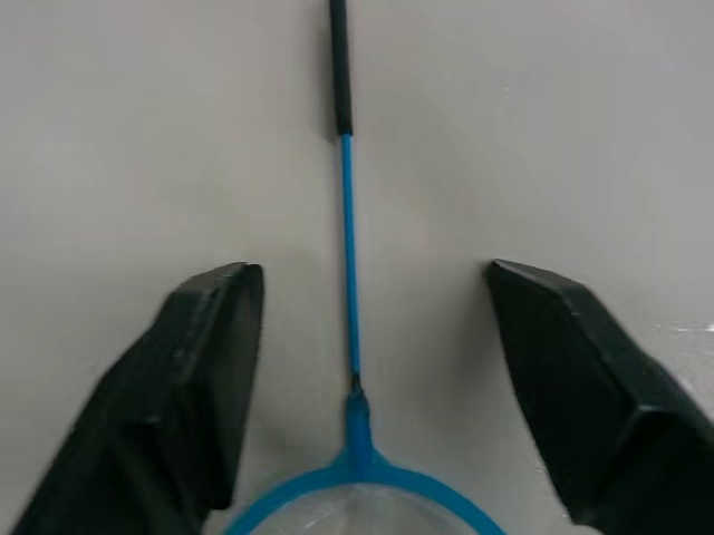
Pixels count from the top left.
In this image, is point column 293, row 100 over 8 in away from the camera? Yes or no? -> No
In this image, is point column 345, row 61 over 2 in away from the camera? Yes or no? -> Yes
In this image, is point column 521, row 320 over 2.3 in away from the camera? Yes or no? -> Yes
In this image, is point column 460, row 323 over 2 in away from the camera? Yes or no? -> Yes
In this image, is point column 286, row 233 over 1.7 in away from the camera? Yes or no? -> Yes
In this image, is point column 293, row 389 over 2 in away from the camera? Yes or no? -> Yes
